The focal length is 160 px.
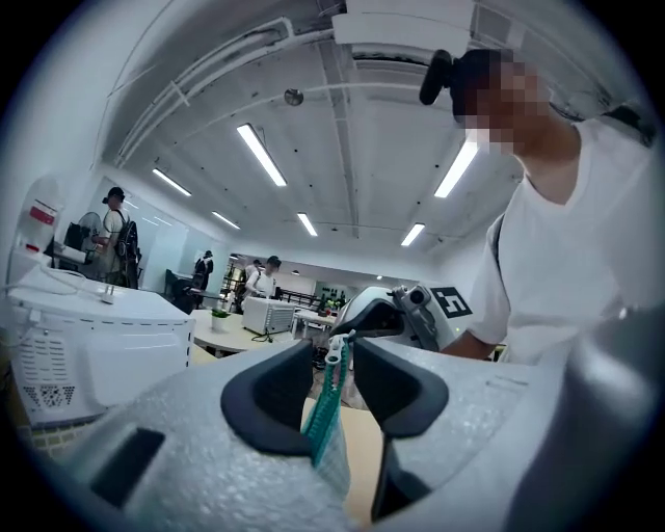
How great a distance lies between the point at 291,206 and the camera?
4.700 meters

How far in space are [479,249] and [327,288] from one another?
14.965ft

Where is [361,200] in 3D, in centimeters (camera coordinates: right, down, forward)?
(68.0, -150.5, 363.0)

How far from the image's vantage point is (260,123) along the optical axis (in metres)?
2.075

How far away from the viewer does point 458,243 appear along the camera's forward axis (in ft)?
11.790

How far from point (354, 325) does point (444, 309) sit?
0.410 feet

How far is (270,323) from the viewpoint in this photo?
1.174m

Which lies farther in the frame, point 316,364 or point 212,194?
point 212,194

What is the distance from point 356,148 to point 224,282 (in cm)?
613.8

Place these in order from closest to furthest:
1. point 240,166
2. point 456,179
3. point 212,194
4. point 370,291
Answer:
point 370,291, point 456,179, point 240,166, point 212,194

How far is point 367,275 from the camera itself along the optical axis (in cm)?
542.8

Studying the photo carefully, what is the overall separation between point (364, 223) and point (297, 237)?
2.462 m

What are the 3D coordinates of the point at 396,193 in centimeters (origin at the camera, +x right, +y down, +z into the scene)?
(138.5, -149.2, 313.7)

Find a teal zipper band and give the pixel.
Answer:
(323,414)

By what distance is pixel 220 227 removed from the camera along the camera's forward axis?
525.3cm

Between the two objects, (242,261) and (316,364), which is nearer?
(316,364)

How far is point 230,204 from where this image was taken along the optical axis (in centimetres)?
498.8

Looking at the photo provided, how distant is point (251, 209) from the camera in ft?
17.207
